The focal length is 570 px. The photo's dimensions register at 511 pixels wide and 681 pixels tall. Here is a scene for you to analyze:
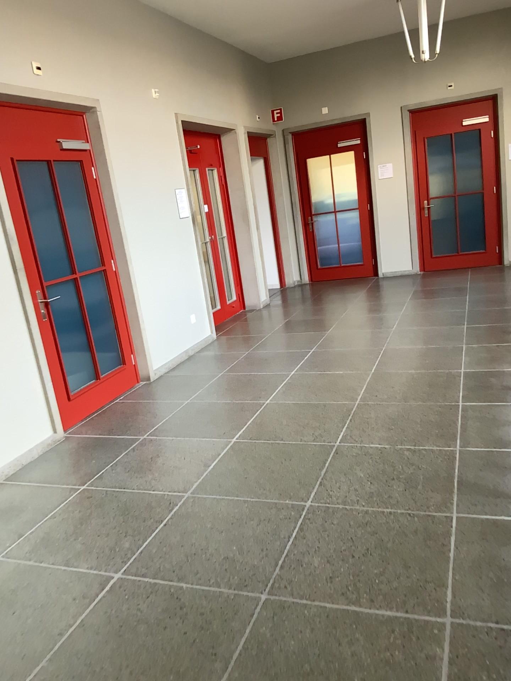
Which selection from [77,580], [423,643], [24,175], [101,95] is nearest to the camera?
[423,643]

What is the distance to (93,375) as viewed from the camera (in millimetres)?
4773

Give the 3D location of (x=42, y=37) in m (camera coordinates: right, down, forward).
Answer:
(-1.56, -2.20, 4.15)

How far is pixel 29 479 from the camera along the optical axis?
3.55 metres

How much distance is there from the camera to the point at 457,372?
4.39m

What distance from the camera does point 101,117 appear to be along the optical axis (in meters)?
4.72

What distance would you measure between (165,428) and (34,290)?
132 centimetres

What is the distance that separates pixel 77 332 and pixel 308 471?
2.36m

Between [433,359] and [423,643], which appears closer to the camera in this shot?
[423,643]

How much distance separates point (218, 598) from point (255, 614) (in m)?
0.19

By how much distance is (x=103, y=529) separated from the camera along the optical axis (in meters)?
2.86

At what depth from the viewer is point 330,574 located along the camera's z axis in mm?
2303

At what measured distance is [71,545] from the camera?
2760mm

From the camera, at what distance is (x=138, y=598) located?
7.60 feet

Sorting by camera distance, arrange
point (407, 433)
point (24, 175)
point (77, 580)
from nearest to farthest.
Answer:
point (77, 580) < point (407, 433) < point (24, 175)

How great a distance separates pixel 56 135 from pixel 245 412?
2.53 meters

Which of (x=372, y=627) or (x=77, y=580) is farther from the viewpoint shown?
(x=77, y=580)

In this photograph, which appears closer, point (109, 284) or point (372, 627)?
point (372, 627)

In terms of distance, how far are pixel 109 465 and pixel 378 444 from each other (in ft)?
5.48

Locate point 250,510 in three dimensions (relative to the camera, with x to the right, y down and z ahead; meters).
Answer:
(-0.03, 0.87, 2.86)

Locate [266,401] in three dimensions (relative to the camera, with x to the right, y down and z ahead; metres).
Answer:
(0.07, 0.48, 4.32)

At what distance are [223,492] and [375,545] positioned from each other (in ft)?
3.05

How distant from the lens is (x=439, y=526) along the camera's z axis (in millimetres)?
2527
